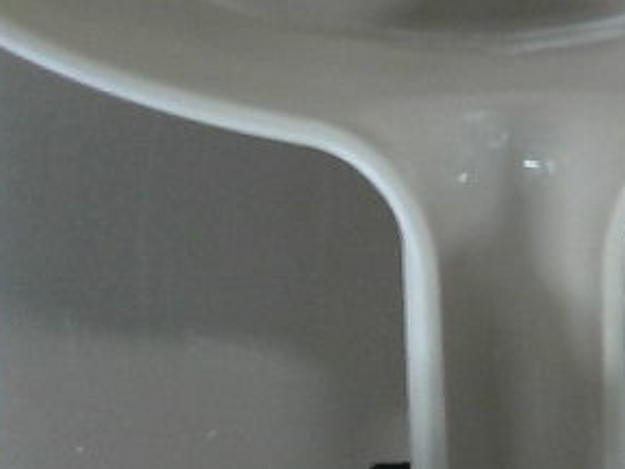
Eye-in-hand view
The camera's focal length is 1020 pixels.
distance camera to the surface at (415, 9) (millimetres) ... 191
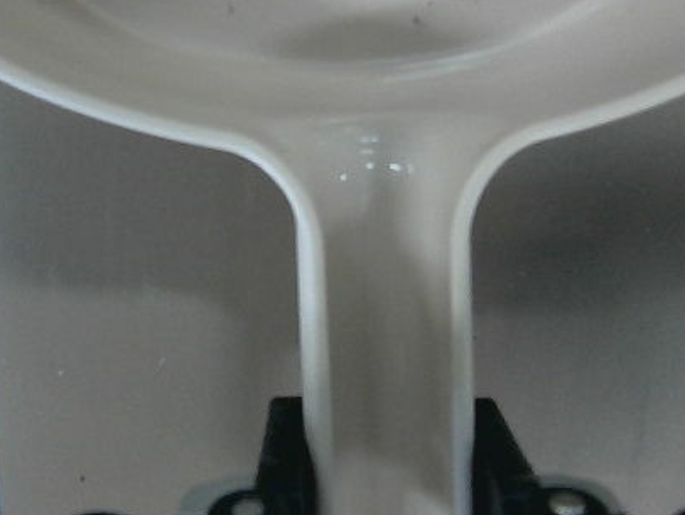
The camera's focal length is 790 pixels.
distance camera to the surface at (334, 139) (millimetres) ... 152
